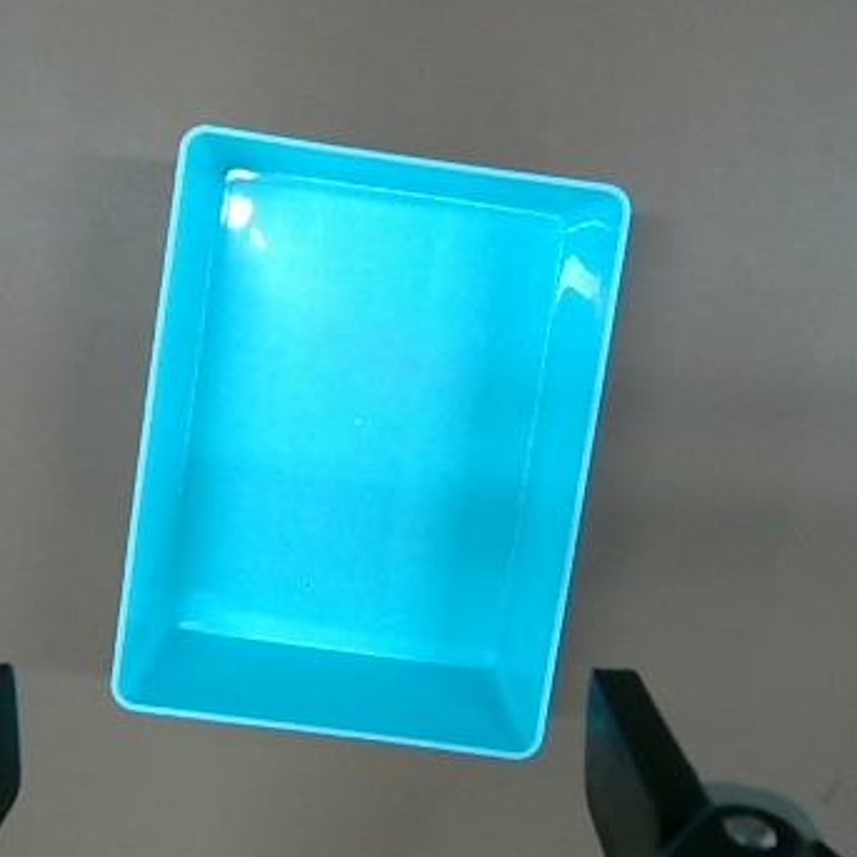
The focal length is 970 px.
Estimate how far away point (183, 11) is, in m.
0.601
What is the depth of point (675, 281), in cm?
62.4
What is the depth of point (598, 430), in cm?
63.1
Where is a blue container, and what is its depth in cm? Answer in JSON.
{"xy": [386, 323], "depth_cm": 62.0}
